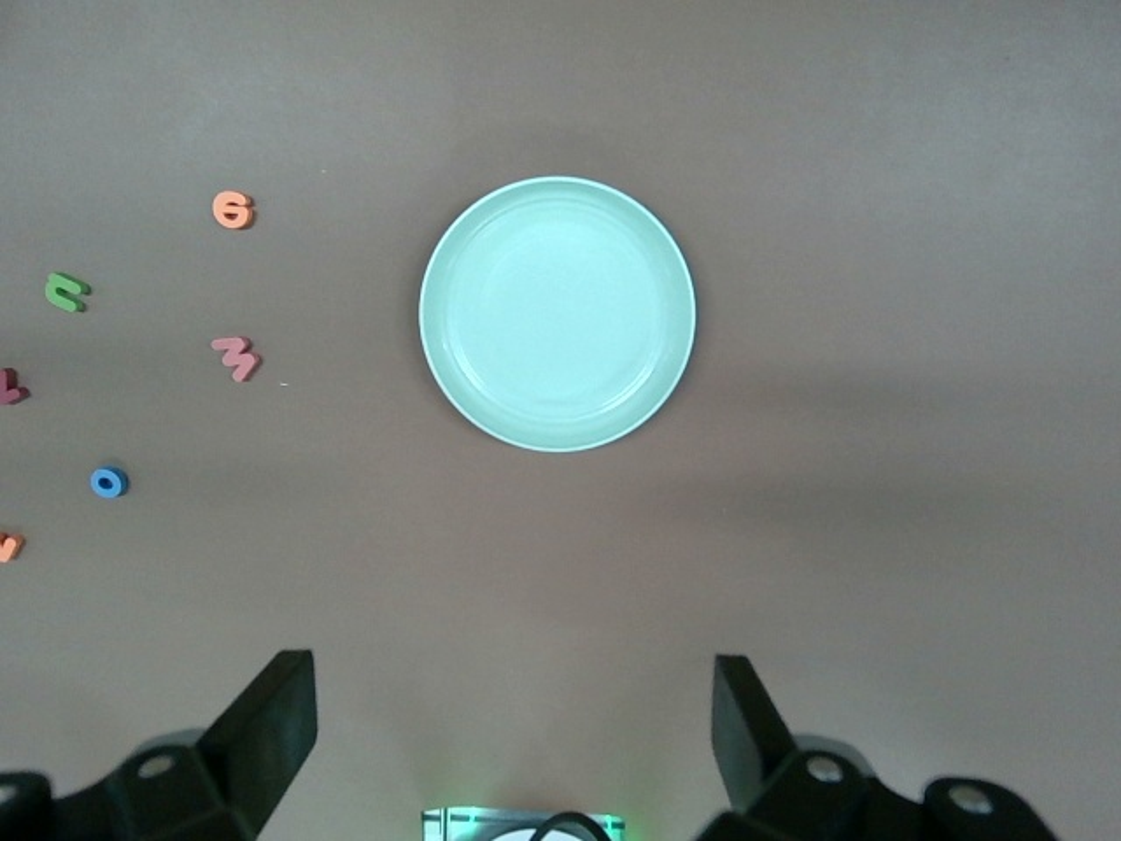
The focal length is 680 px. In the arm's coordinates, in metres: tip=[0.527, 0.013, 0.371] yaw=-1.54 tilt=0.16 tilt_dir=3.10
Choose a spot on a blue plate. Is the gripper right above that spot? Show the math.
Blue plate: pixel (557, 310)
Spot straight below the gripper: (551, 372)
Gap right in the picture: about 0.005 m
Gap up in the picture: about 0.047 m
Picture right, in the arm's axes = (cos(yaw), sin(yaw)) = (cos(-1.54), sin(-1.54)) = (0.031, -1.000)
Picture up, in the arm's axes = (-sin(yaw), cos(yaw)) = (1.000, 0.031)
Move = gap right * picture right + gap up * picture up = 0.005 * (0.031, -1.000) + 0.047 * (1.000, 0.031) = (0.047, -0.004) m
Goal = tip + move = (0.527, 0.013) + (0.047, -0.004) = (0.574, 0.009) m
Length of the move = sqrt(0.047^2 + (-0.004)^2) = 0.047 m
Lined up (within 0.02 m)? 0.047 >= 0.02, so no
